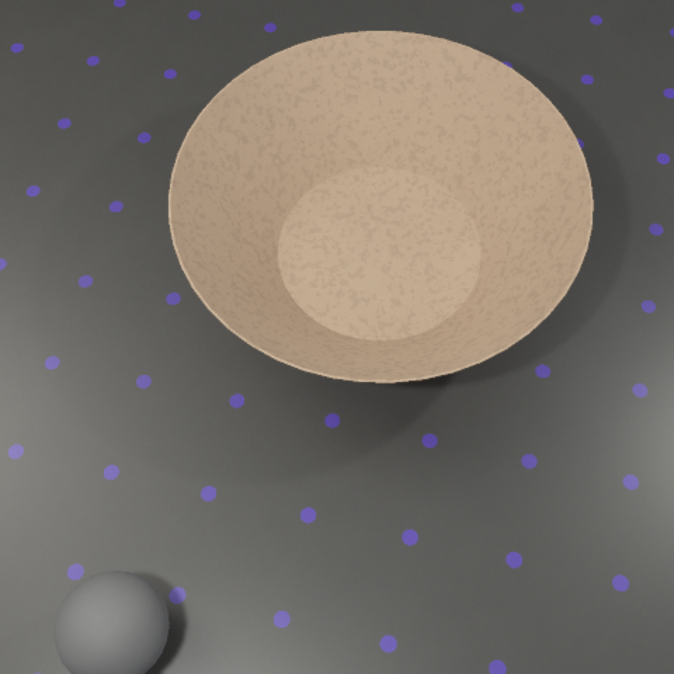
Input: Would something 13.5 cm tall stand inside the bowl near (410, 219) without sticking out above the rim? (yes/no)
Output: No.
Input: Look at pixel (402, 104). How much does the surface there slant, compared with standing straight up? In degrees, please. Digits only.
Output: 41
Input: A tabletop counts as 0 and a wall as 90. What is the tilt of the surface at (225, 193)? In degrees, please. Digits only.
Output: 49
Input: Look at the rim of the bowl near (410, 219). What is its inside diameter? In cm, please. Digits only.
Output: 24.3
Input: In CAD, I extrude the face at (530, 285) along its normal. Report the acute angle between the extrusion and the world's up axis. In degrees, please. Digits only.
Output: 50
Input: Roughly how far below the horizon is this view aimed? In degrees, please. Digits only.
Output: 63
